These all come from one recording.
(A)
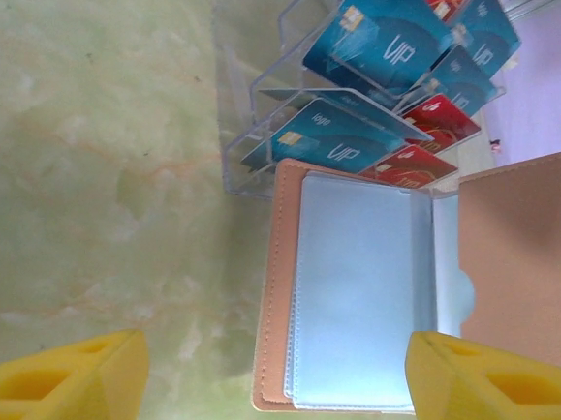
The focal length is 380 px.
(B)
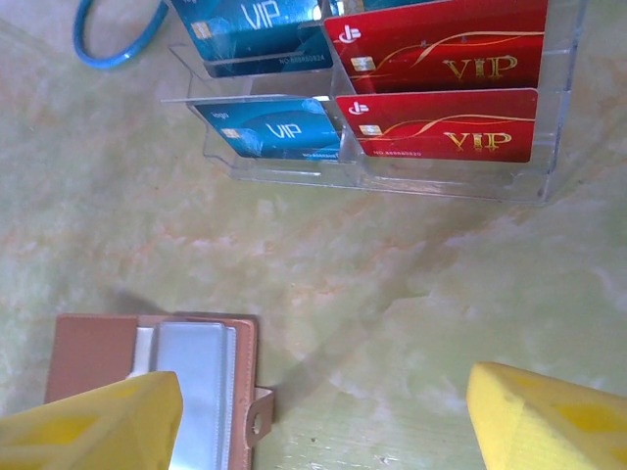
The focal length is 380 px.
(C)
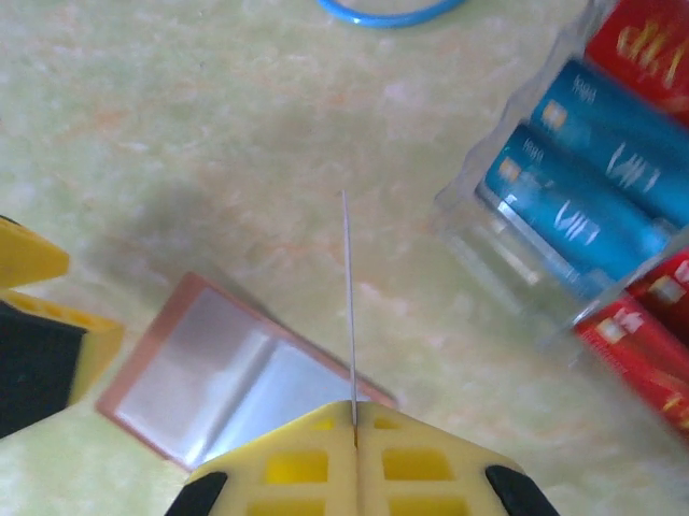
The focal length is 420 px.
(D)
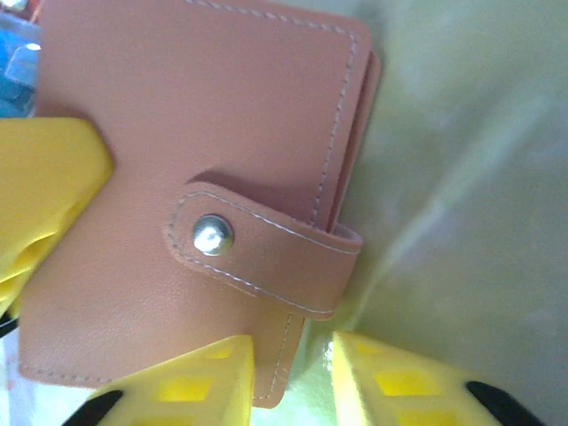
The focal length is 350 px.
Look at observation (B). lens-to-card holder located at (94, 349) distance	278 millimeters
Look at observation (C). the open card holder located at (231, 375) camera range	269 millimeters
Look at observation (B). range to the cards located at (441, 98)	160 millimeters
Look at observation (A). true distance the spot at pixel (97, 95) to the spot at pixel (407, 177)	216 millimeters
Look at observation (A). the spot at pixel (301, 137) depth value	188 millimeters
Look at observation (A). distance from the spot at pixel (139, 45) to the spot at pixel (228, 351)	141 millimeters
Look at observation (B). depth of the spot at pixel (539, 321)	174 millimeters
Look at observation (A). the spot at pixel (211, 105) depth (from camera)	192 millimeters
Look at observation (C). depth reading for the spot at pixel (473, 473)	62 millimeters
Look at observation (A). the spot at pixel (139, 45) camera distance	167 millimeters
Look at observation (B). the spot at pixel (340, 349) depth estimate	216 millimeters
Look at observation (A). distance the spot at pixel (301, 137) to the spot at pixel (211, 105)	49 millimeters
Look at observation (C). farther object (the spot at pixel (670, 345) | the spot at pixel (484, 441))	the spot at pixel (484, 441)
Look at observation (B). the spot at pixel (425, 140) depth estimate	192 millimeters
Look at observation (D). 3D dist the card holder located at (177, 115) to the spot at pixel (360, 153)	45 millimeters
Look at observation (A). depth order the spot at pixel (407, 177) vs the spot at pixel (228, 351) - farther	the spot at pixel (407, 177)
